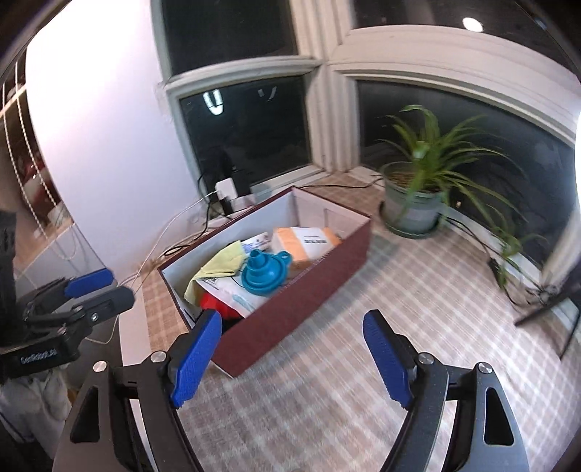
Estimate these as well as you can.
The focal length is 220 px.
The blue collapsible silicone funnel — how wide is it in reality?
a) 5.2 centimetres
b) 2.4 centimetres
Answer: a
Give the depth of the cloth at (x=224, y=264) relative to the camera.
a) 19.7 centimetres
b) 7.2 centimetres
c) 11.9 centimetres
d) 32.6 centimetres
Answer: d
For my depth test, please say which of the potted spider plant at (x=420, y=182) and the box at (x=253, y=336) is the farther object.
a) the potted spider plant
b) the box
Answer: a
